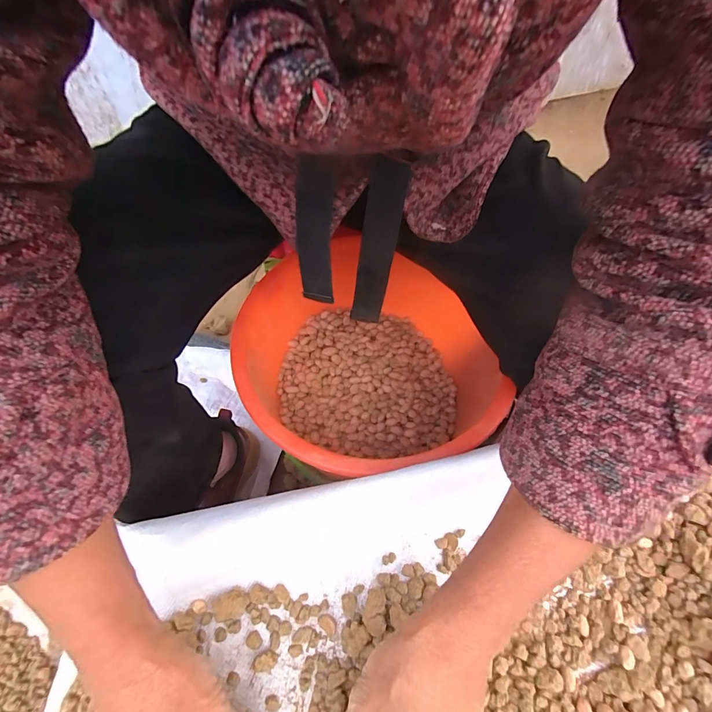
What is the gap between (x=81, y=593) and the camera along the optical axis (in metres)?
0.177

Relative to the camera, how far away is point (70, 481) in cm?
17.0

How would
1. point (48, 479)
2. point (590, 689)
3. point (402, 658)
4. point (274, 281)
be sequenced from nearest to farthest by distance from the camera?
point (48, 479) < point (402, 658) < point (590, 689) < point (274, 281)

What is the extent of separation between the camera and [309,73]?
0.114 m

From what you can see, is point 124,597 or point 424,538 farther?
point 424,538

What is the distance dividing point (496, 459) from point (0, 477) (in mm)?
308

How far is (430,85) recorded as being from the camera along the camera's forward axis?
130 millimetres

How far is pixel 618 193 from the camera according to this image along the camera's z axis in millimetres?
173

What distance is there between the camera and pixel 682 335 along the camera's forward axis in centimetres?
15.8

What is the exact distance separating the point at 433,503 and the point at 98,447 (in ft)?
0.818

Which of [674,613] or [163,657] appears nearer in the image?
[163,657]

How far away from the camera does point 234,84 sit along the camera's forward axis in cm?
11.5

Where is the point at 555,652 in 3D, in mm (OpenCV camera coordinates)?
(147, 218, 275)

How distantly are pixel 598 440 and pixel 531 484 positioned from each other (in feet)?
0.125

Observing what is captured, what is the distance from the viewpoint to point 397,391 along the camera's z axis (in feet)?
1.653

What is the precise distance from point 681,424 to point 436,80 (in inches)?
6.56

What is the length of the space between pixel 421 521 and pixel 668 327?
23.4 centimetres

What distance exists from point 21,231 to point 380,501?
282 millimetres

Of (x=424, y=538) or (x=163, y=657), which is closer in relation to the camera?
(x=163, y=657)

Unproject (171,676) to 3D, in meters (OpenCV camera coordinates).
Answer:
(-0.097, 0.168, 0.196)

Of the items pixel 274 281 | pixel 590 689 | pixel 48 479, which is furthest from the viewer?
pixel 274 281

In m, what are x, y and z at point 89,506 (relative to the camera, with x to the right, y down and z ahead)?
(-0.126, 0.071, 0.177)

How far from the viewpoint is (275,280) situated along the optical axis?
1.478 ft
